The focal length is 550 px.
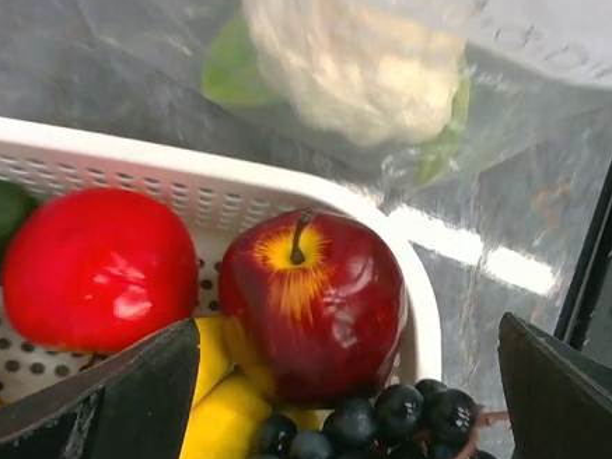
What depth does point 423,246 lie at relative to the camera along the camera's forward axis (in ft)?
1.06

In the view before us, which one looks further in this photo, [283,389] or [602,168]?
[602,168]

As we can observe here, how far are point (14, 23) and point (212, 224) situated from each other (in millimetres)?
153

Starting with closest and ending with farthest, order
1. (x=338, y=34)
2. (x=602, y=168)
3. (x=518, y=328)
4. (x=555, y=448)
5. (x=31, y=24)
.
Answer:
(x=555, y=448) < (x=518, y=328) < (x=338, y=34) < (x=31, y=24) < (x=602, y=168)

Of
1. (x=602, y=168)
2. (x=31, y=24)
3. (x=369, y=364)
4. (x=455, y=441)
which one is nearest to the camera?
(x=455, y=441)

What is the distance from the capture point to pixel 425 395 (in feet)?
0.65

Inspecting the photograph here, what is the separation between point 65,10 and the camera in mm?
315

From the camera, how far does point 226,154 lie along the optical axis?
0.32m

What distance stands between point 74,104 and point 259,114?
9.9cm

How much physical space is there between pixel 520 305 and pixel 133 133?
24.7 centimetres

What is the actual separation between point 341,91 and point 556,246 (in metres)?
0.18

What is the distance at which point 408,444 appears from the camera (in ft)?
0.64

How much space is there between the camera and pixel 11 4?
31.2cm

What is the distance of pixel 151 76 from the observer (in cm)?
31.7

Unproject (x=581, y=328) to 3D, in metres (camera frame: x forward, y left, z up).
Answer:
(0.333, -0.176, -0.063)

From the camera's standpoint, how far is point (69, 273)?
0.731 ft

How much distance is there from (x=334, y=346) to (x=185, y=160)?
95 millimetres

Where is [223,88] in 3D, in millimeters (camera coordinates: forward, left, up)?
(301, 43, 74)

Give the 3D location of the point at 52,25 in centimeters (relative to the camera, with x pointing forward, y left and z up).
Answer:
(31.4, 13.6, 10.9)

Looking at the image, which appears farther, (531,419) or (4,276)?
(4,276)

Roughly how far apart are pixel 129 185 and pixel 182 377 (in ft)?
0.44

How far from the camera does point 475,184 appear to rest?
13.09 inches

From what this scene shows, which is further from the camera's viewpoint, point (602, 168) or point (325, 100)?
point (602, 168)
